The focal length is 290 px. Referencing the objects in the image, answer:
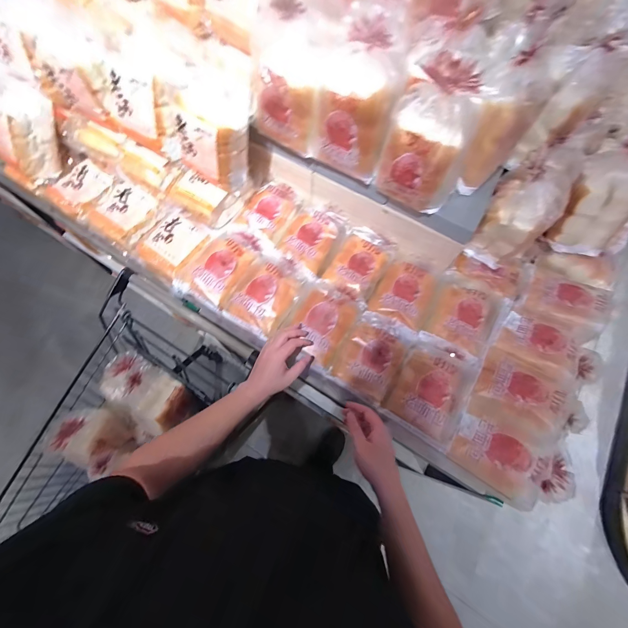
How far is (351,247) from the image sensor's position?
29.72 inches

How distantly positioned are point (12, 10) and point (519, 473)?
1444 mm

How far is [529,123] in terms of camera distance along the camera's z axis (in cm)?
52.0

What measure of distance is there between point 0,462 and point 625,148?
249.9 cm

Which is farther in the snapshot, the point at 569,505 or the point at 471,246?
the point at 569,505

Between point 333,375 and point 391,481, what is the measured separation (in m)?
0.229

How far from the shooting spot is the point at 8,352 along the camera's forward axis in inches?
58.39

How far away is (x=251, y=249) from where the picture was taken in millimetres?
734

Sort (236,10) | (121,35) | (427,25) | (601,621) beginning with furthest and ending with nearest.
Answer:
(601,621), (121,35), (236,10), (427,25)

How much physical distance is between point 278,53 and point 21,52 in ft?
2.161

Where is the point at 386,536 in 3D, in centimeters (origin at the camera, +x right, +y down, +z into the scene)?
(10.2, 31.0, 40.9)

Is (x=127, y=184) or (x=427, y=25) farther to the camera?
(x=127, y=184)

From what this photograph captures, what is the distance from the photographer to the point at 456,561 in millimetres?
1236

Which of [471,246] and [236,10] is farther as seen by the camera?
[471,246]

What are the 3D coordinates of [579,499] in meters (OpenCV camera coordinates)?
(1.176, 0.820, 1.299)

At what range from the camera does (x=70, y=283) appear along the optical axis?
4.986 feet

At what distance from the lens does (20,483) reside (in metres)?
0.727

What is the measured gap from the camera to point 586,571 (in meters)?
1.207

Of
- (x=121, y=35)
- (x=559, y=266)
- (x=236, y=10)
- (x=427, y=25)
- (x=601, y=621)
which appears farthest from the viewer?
(x=601, y=621)

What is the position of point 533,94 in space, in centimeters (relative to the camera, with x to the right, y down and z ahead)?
(37.0, -37.0, 49.4)

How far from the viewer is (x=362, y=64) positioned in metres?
0.480

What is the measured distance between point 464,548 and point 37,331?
2.249m

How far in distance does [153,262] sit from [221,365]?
893 millimetres
